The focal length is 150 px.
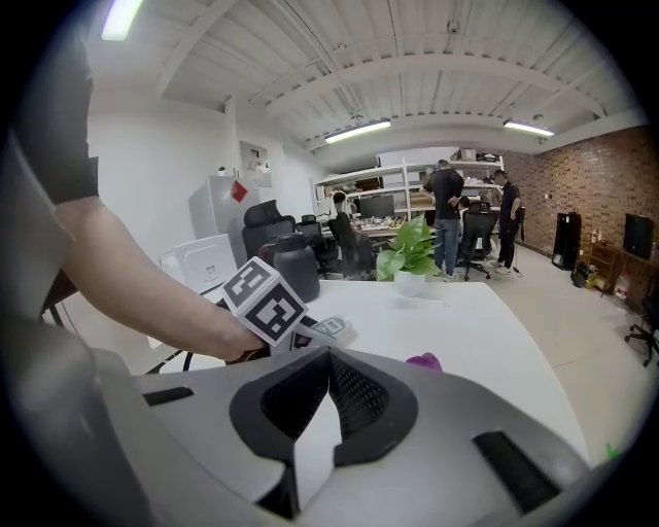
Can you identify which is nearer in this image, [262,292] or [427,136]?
[262,292]

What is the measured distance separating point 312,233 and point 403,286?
2.518 meters

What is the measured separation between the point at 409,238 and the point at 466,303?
255 millimetres

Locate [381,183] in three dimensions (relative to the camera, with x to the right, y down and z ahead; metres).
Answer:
(1.209, -1.951, 3.355)

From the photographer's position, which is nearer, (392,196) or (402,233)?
(402,233)

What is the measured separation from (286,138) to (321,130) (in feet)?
2.706

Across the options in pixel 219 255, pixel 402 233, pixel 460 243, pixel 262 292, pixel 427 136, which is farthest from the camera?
pixel 427 136

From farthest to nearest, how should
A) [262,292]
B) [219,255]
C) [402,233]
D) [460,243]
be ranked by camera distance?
[460,243]
[219,255]
[402,233]
[262,292]

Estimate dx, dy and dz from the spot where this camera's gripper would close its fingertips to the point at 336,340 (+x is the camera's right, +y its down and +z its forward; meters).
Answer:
(0.017, 0.082, 0.159)

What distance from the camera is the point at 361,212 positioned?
2.851m

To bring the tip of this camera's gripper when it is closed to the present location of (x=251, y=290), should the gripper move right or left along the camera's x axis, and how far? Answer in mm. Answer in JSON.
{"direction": "left", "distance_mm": 77}

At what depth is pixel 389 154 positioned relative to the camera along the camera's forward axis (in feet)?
10.847

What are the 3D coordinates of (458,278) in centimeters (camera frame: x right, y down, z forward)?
(188.9, 19.1, 191.0)

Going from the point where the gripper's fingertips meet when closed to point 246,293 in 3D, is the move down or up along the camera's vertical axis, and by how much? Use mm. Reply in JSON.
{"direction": "up", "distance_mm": 23}

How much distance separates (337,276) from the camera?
8.919ft

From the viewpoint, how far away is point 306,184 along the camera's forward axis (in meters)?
3.078

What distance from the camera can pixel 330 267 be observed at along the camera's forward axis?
8.808ft

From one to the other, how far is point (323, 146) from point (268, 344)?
4.355m

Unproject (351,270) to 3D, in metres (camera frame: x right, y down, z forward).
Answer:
(0.238, 0.054, 1.754)

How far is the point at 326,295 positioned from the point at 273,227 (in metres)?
0.860

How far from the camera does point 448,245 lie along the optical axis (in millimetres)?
1832

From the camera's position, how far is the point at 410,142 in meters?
2.664

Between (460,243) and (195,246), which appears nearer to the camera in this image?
(195,246)

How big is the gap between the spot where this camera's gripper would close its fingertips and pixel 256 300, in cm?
8.1

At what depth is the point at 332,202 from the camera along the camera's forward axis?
1474mm

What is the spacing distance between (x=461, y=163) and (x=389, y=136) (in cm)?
165.2

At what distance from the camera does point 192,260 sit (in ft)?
1.896
